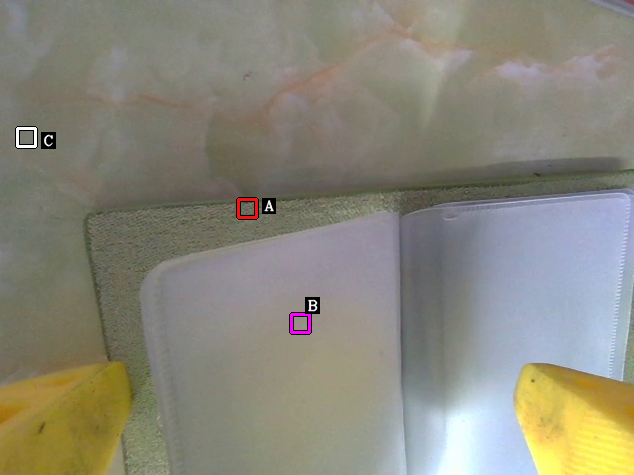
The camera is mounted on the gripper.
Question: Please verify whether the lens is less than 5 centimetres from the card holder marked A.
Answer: no

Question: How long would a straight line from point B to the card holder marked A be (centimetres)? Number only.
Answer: 3.1

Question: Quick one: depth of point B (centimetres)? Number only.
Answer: 9.8

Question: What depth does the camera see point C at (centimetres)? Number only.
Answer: 8.4

